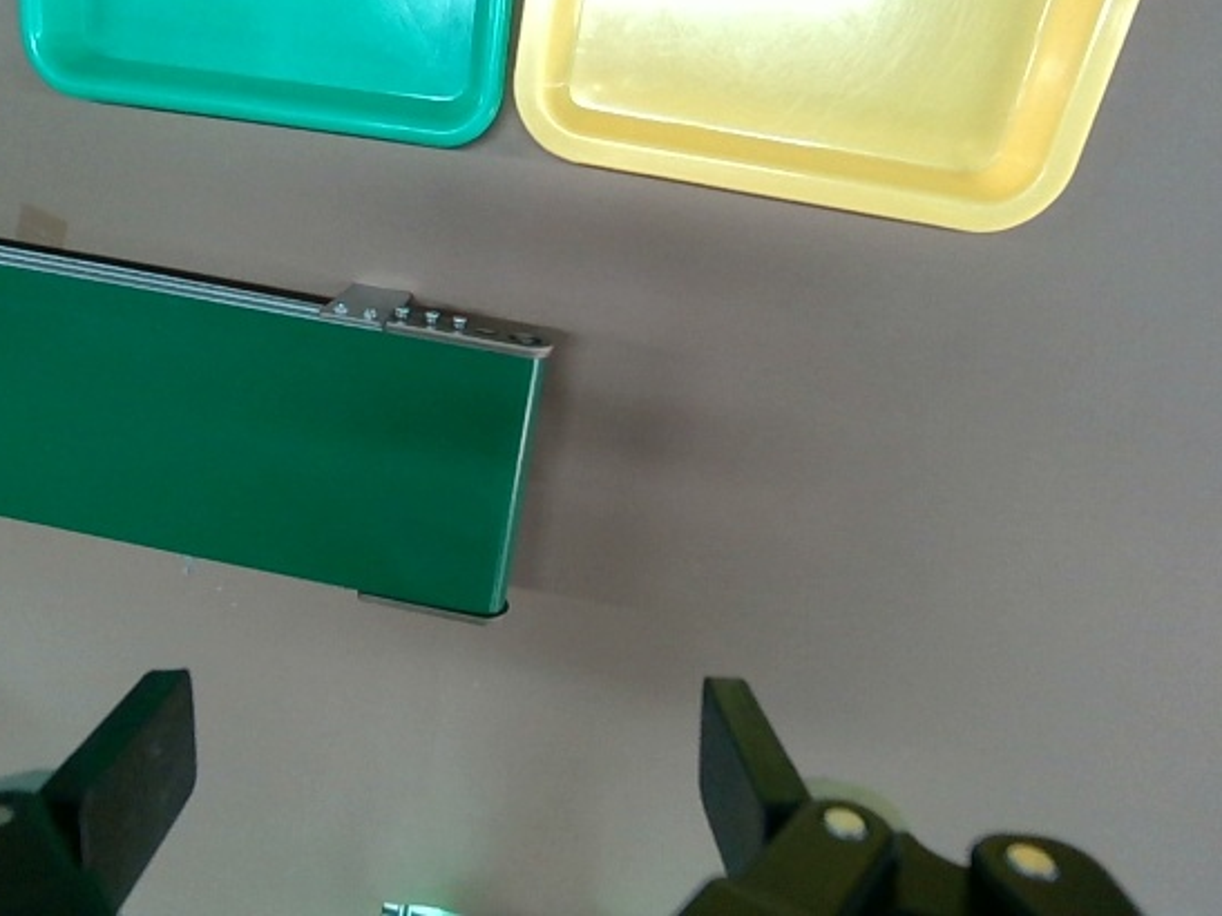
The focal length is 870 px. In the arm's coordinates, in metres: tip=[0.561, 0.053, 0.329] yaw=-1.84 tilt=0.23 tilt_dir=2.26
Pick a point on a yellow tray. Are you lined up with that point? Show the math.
Yellow tray: pixel (876, 27)
Spot straight below the gripper: (567, 309)
Error right in the image ≈ 0.148 m
Error up in the image ≈ 0.143 m
Image right, in the arm's axes = (cos(yaw), sin(yaw)) = (cos(-1.84), sin(-1.84)) = (-0.266, -0.964)
Image up, in the arm's axes = (-sin(yaw), cos(yaw)) = (0.964, -0.266)
Move = error right · image right + error up · image up = 0.148 · (-0.266, -0.964) + 0.143 · (0.964, -0.266) = (0.098, -0.181) m
Goal = tip + move = (0.561, 0.053) + (0.098, -0.181) = (0.659, -0.128) m
Distance to move = √(0.098² + (-0.181)²) = 0.206 m
Lined up (within 0.02 m)? 0.206 ≥ 0.02, so no
